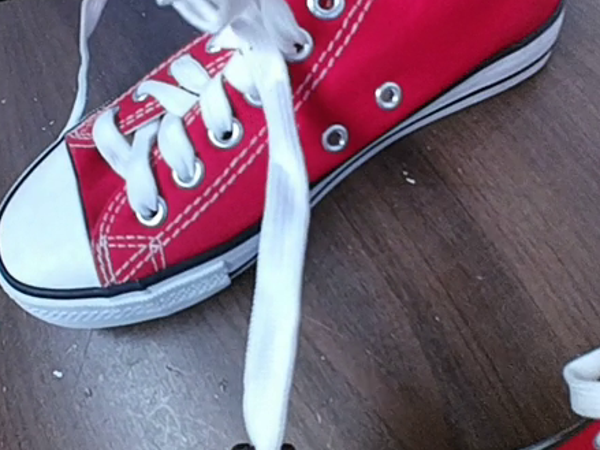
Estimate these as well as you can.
What distance is pixel (205, 443) from the camera at (cm)? Format: JSON
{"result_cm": 14.9}
What distance is pixel (276, 409) from the camera at (cm)? Format: JSON
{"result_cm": 8.1}
What distance is pixel (498, 216) from the camera at (cm)? Format: JSON
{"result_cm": 15.3}
What distance is pixel (407, 207) from the camera at (cm)? Format: JSON
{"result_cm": 16.2}
